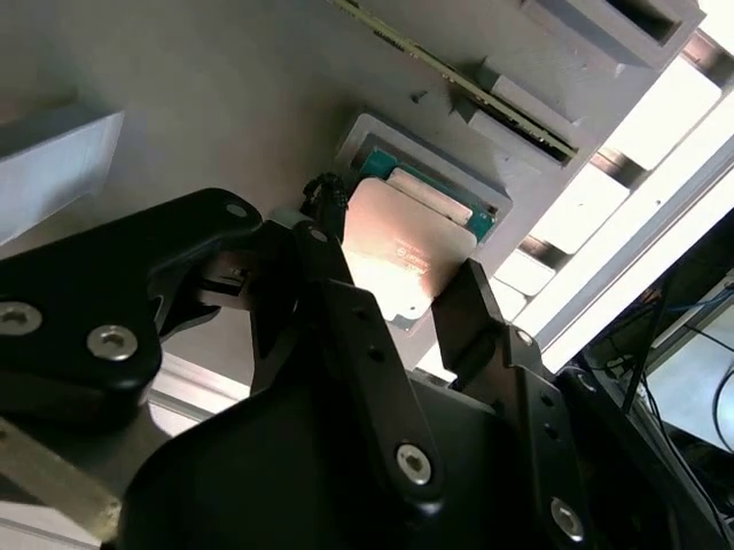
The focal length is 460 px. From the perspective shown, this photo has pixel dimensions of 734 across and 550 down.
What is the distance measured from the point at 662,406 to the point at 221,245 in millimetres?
1414

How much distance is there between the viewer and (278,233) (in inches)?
4.58

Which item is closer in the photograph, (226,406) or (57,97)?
(57,97)

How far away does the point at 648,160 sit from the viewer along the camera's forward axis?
158 millimetres

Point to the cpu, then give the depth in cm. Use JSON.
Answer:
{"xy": [401, 246], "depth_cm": 14.6}

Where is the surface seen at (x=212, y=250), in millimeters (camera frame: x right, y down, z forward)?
(-33, -5, 98)

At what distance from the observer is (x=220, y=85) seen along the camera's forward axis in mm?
143

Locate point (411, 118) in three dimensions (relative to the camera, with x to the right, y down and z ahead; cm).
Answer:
(1.5, -4.9, 14.6)

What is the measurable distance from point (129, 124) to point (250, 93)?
0.142 feet

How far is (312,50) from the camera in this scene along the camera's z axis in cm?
13.7

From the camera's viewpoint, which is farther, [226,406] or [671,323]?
[671,323]

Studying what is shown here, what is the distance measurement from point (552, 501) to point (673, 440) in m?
1.694

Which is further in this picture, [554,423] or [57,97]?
[57,97]

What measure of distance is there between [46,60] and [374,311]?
135 millimetres

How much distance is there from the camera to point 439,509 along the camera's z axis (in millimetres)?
61

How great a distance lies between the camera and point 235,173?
0.515ft

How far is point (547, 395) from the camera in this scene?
96 millimetres

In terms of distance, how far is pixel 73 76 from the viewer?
14.3cm
